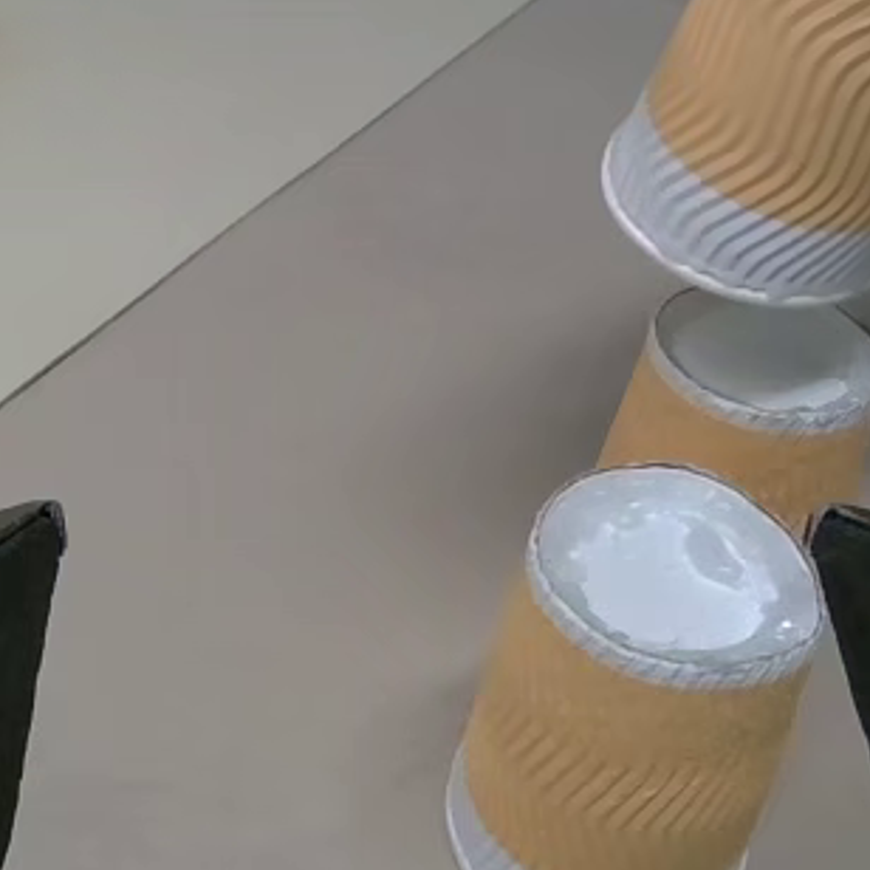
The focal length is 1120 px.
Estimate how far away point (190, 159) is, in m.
0.477
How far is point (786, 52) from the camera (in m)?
0.201
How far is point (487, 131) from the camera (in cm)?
49.9
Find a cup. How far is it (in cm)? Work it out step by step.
Location: (662, 625)
Edge pixels: (490, 666), (777, 761)
Size in pixels = √((777 - 490)² + (761 - 666)²) = 302 px
Physical size ≈ 5.4 cm
Distance from the camera = focal length · physical size / size in pixels = 1120 · 5.4 / 302 = 20.0 cm
